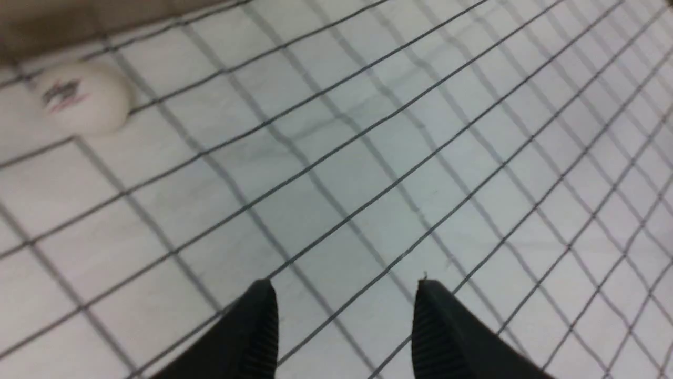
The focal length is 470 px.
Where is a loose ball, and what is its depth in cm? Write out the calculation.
Position in the image: (84, 97)
Endpoints: (78, 63), (91, 134)
Size in the image = √((91 - 78)² + (134 - 63)²) = 72 px
Real size ≈ 3.5 cm
Depth = focal length · real size / size in the image = 470 · 3.5 / 72 = 22.8 cm
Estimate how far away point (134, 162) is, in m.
0.253
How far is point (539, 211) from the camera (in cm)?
37.9
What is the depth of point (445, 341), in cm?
9.2
